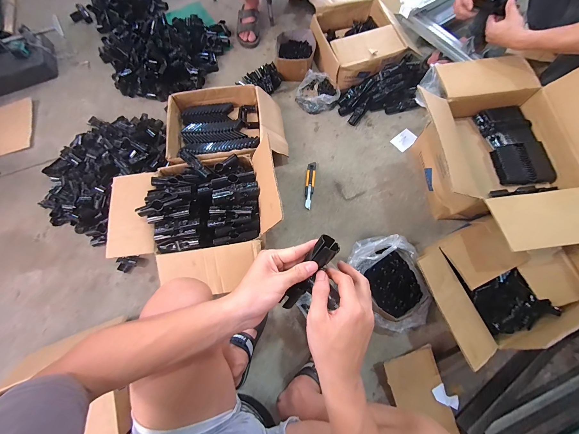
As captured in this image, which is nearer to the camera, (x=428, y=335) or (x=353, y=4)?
(x=428, y=335)

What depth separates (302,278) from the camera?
0.34 meters

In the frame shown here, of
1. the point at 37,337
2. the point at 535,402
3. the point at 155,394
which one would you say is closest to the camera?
the point at 155,394

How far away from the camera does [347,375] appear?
0.29 metres

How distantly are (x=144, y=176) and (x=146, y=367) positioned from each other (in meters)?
0.60

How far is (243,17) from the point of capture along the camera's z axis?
3.790ft

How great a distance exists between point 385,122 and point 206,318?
3.247 ft

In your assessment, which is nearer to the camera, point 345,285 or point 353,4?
point 345,285

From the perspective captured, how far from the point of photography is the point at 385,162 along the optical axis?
93.0cm

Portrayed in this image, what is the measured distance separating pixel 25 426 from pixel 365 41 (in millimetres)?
1278

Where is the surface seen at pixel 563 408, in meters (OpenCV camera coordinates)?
(0.705, 0.494, 0.630)

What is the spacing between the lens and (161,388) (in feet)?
1.22

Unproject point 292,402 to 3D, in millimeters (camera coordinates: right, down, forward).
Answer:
(8, 455, 600)

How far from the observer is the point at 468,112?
0.75 metres

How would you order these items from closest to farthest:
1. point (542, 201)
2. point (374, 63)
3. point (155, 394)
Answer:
point (155, 394) < point (542, 201) < point (374, 63)

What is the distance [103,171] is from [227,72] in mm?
665

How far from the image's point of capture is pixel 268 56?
1109 mm

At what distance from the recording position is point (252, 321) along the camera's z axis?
326 millimetres

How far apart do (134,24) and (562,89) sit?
166.3cm

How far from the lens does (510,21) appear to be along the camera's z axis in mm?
682

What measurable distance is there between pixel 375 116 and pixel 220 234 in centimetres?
77.6

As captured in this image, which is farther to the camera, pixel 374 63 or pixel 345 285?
pixel 374 63

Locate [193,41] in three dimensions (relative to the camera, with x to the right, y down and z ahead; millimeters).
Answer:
(-429, -787, 1095)
